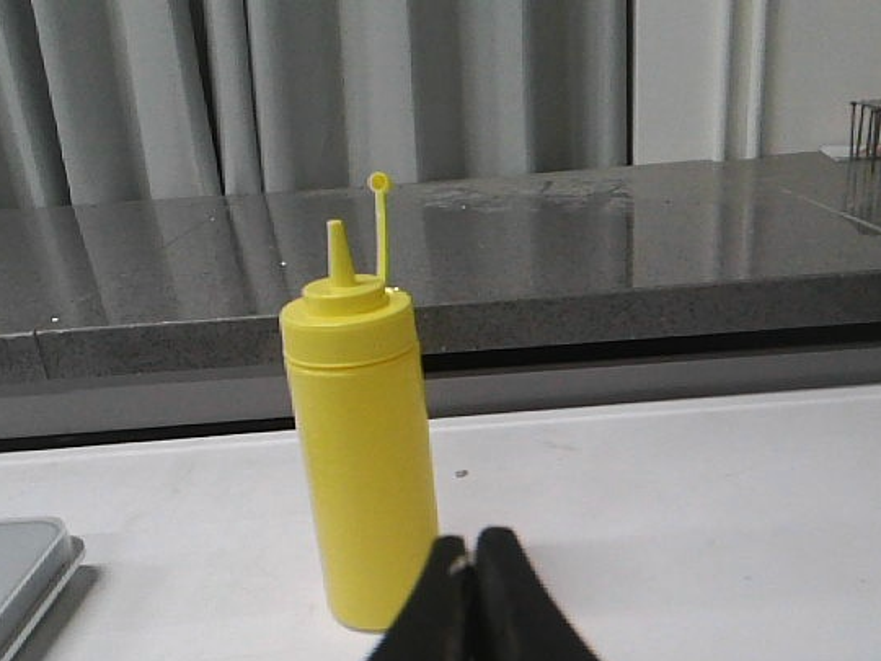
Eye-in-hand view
Query: Align with the bottle at 359,441: left or right?
Result: left
Query: Measured only along the gripper's pointing direction, how far away from the fingertips is the bottle at 359,441, in centimetres? Digits only.
Result: 22.0
